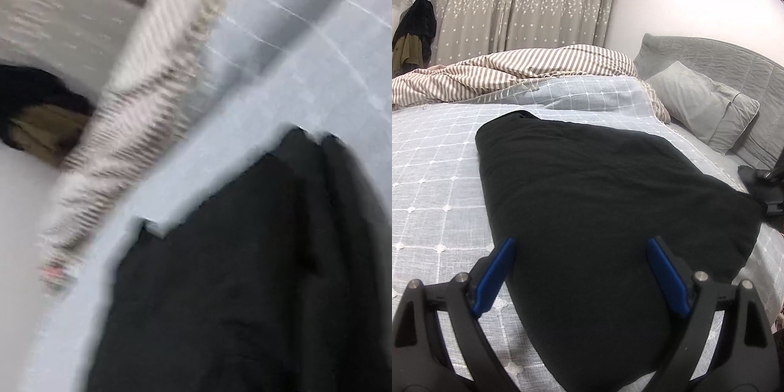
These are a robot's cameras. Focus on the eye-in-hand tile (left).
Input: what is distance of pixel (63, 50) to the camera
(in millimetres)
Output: Around 2272 millimetres
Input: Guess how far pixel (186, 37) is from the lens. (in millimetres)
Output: Around 760 millimetres
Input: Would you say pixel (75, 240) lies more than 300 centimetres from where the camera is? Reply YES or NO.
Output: NO
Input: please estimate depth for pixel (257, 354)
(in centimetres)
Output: Around 19.0 centimetres
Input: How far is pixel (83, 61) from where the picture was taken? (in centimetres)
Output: Around 231.8 centimetres
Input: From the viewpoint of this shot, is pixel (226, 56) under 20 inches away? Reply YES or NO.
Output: NO
